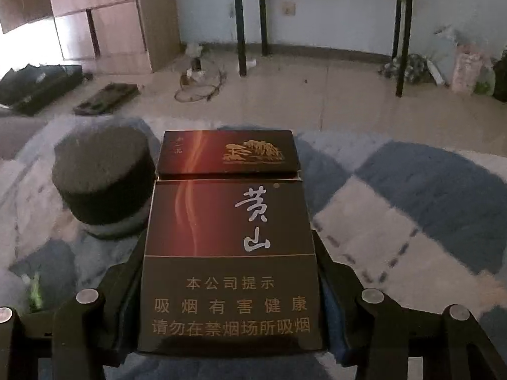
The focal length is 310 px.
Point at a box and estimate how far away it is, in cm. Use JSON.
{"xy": [229, 271], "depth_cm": 8.4}
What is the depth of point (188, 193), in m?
0.102
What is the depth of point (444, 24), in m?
1.199
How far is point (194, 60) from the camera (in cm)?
146.8
